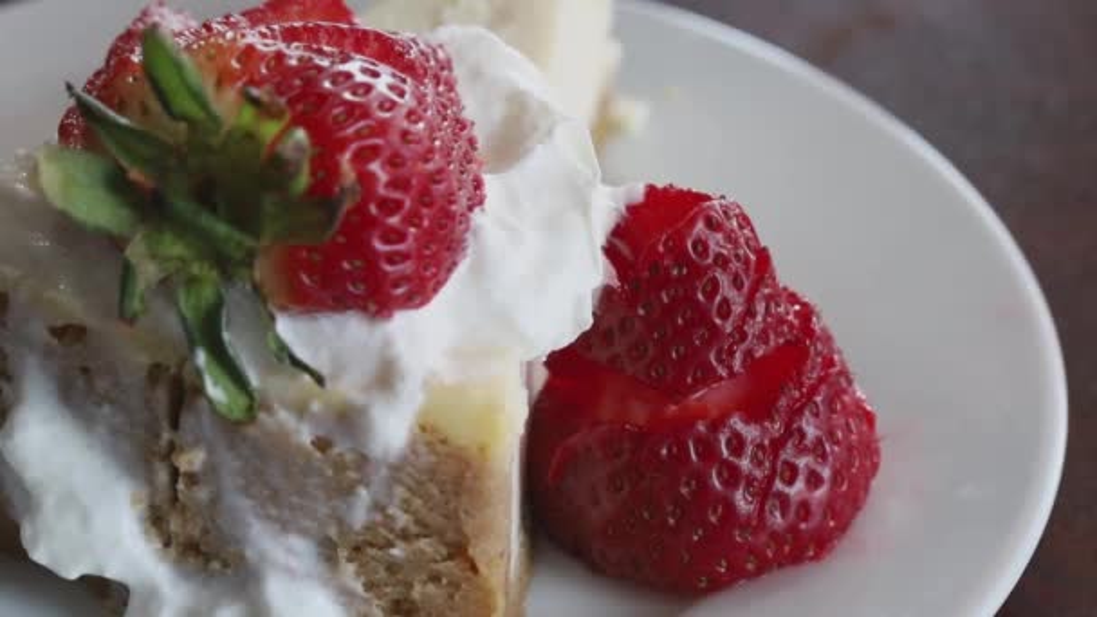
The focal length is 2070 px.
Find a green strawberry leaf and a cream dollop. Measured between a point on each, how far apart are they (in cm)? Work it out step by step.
Green strawberry leaf: at (213, 347), depth ≈ 17.5 cm
Cream dollop: at (498, 266), depth ≈ 18.7 cm
Offset in the image plane ≈ 2.5 cm
Depth offset = 18.7 − 17.5 = 1.2 cm
Distance = √(offset in the image plane² + depth offset²) = √(2.5² + 1.2²) = 2.8 cm
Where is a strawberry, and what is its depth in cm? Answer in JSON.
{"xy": [699, 412], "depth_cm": 20.5}
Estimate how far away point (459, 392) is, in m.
0.183
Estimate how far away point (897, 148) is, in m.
0.249
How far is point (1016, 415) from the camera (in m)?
0.217
